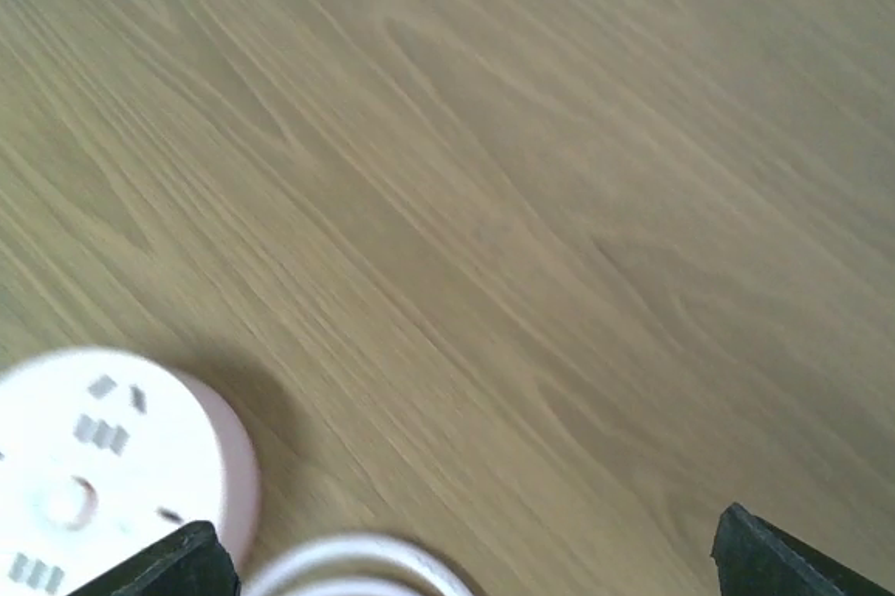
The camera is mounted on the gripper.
Query: How far ahead of your fingertips is the white socket adapter at pixel (106,448), counting only the way the gripper faces?
Result: 9cm
Query: What direction, left or right, puts the gripper in line with the white socket adapter at pixel (106,448)?
Result: Left
